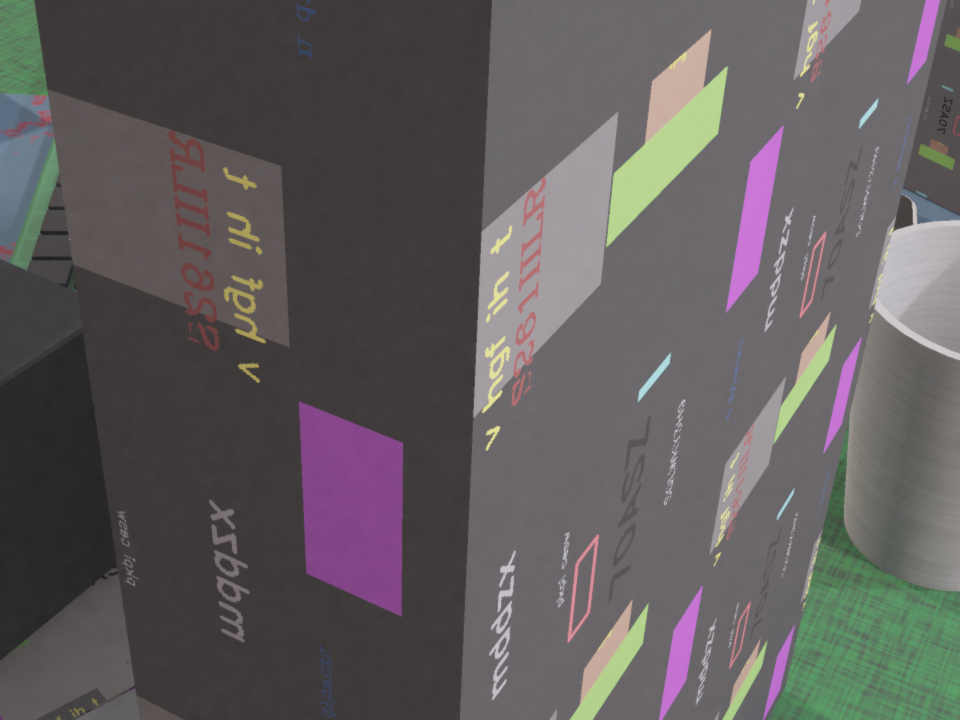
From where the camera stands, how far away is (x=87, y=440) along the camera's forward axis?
1.264 ft

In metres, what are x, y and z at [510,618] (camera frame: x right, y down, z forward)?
(0.004, 0.032, 0.184)

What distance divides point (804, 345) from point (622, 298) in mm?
119

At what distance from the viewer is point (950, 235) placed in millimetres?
466

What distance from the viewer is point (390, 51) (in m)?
0.13

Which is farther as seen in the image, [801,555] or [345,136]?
[801,555]

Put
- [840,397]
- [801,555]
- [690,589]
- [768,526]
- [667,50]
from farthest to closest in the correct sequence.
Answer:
[801,555]
[840,397]
[768,526]
[690,589]
[667,50]

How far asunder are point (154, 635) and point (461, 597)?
0.06 m

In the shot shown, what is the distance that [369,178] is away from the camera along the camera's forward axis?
0.14 meters

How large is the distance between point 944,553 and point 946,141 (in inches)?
10.03

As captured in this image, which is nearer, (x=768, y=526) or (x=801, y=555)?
(x=768, y=526)

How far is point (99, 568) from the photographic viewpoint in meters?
0.41

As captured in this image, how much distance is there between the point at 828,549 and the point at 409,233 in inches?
14.36

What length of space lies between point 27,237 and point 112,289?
17.33 inches

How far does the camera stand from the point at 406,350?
0.15 metres

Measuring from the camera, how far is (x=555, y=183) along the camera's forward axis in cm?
15.1

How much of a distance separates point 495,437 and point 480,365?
1.3 centimetres

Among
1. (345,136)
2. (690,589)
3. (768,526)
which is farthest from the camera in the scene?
(768,526)

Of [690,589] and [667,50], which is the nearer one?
[667,50]

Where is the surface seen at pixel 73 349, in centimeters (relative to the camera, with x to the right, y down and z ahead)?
(-10.1, -0.3, 36.8)

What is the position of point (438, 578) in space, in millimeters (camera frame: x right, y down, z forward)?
(-5, 25, 168)

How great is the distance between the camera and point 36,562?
0.39 metres

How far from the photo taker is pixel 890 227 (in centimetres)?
33.6
